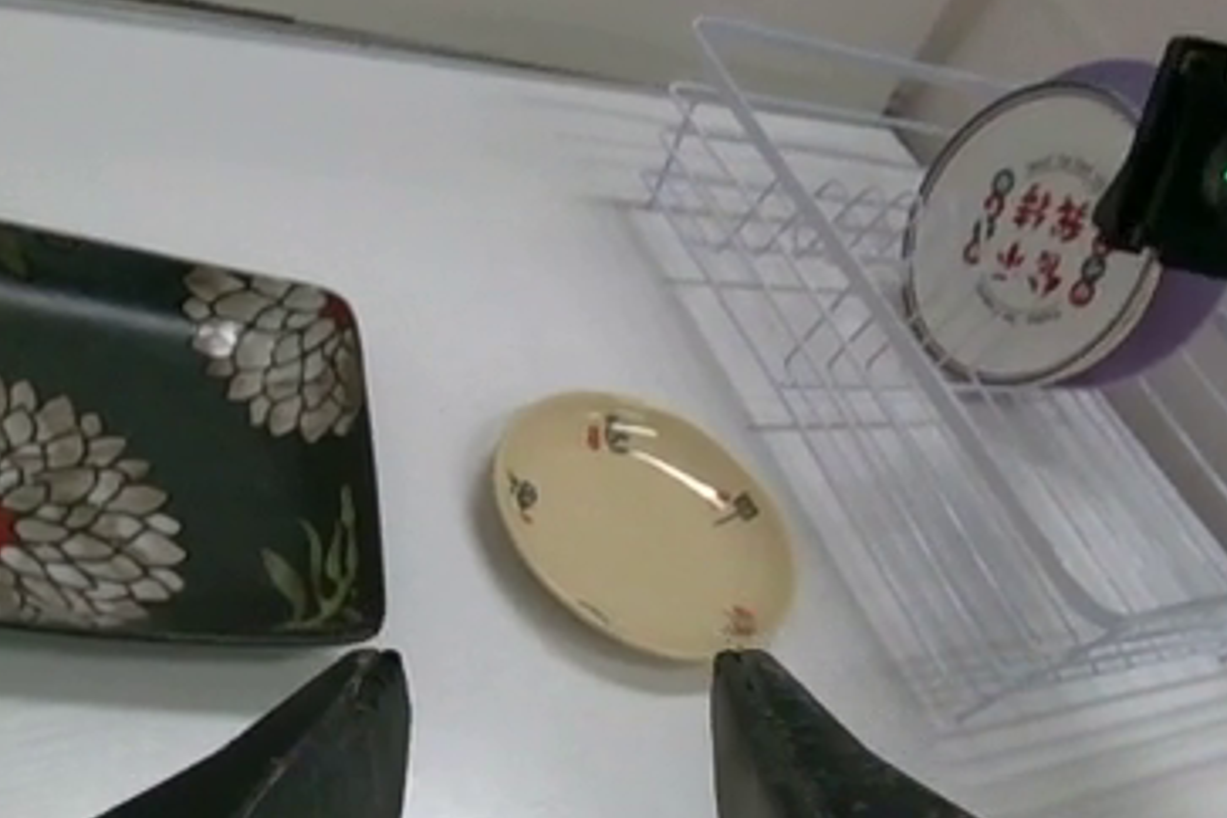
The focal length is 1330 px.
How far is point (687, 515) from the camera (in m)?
0.621
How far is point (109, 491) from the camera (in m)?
0.480
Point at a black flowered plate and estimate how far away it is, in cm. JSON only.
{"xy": [89, 437], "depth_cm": 49.1}
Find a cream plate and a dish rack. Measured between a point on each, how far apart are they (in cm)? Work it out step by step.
Cream plate: pixel (643, 525), depth ≈ 60.4 cm
Dish rack: pixel (951, 515), depth ≈ 72.9 cm
Difference in the image plane ≈ 17.3 cm
Depth difference = 72.9 − 60.4 = 12.5 cm
Straight-line distance = √(difference in the image plane² + depth difference²) = √(17.3² + 12.5²) = 21.3 cm
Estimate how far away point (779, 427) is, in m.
0.707
